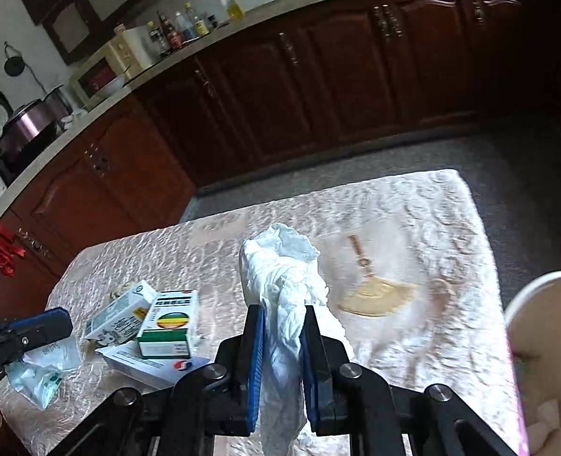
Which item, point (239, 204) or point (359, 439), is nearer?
point (359, 439)

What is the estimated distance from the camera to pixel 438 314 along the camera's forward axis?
214mm

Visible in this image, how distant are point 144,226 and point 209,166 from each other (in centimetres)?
49.6

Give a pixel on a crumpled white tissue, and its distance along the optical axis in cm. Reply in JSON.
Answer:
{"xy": [283, 284], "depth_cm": 12.8}

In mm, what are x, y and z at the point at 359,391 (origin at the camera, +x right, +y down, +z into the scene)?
(21, 43, 67)

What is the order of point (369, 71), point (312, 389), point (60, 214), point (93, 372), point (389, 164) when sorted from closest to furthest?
point (312, 389), point (93, 372), point (60, 214), point (369, 71), point (389, 164)

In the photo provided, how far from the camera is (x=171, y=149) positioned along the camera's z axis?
56.94 inches

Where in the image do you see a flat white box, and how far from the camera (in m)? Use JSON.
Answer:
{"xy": [148, 367], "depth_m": 0.224}

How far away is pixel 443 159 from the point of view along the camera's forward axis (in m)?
1.14

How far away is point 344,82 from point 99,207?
1125 millimetres

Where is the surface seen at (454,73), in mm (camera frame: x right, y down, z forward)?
(768, -686, 988)

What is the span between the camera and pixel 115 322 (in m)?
0.32

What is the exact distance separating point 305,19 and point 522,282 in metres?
1.21

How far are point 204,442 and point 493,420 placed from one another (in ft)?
0.65

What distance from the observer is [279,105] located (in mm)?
1239

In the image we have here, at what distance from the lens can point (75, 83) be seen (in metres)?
1.29

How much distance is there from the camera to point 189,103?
125.4 cm

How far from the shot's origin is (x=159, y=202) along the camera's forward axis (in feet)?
4.37

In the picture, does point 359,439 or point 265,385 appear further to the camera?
point 265,385
